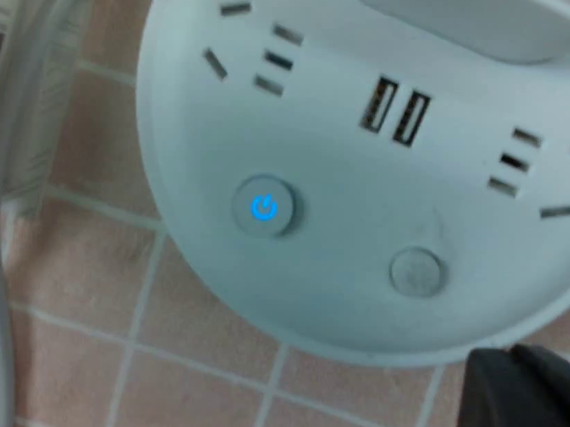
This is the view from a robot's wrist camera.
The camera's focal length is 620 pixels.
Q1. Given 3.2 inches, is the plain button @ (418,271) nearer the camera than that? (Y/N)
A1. N

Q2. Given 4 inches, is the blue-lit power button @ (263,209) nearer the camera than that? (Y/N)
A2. N

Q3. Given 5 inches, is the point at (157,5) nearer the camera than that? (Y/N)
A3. N

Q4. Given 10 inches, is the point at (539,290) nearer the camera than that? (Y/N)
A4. Y

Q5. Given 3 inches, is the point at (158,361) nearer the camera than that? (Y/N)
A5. N

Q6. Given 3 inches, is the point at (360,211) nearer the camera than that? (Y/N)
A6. N

